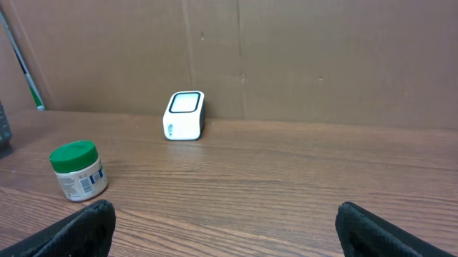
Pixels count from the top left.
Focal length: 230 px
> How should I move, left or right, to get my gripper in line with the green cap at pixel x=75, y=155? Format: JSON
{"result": "left"}
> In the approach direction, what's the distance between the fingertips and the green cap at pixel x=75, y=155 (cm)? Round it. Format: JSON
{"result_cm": 24}
